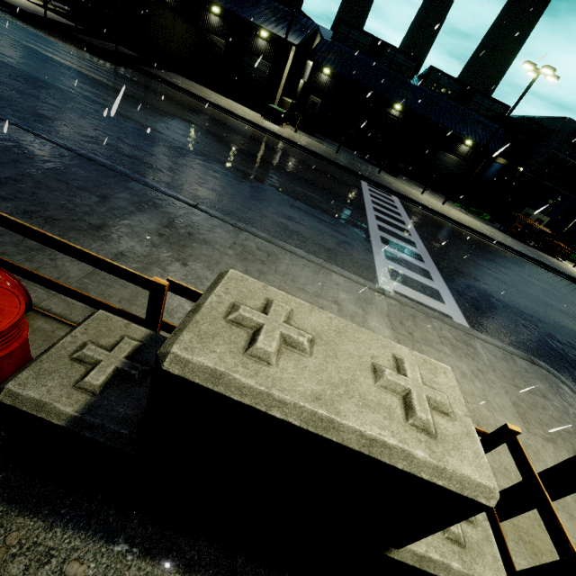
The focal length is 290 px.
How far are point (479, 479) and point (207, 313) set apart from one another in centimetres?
173

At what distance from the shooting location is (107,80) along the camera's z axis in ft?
45.9

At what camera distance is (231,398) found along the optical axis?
1425mm

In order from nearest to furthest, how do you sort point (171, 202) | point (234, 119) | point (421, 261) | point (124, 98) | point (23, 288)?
point (23, 288), point (171, 202), point (421, 261), point (124, 98), point (234, 119)

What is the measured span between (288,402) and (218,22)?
38.1 meters

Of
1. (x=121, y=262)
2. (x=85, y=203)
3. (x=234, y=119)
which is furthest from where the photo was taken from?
(x=234, y=119)

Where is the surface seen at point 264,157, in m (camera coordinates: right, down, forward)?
(-1.18, -6.48, 14.26)

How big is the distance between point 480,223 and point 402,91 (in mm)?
17153

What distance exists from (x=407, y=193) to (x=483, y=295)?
13.0 m

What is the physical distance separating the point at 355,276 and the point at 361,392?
562cm

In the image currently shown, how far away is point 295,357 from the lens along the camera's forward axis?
1695 mm

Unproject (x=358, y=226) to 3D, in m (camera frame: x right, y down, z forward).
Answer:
(2.80, -2.44, 11.41)

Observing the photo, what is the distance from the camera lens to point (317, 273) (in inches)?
257

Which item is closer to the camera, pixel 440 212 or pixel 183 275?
pixel 183 275

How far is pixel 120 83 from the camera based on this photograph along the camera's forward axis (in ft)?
47.8

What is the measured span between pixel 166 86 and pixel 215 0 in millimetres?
10782

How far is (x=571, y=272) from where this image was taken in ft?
74.9

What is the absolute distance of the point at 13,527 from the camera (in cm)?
209

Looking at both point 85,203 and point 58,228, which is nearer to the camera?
point 58,228

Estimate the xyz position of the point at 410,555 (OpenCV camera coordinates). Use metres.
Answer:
(0.89, 1.93, 2.08)

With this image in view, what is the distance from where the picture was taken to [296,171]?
14.5 meters

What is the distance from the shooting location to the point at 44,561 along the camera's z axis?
6.66ft

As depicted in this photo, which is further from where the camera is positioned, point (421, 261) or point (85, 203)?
point (421, 261)
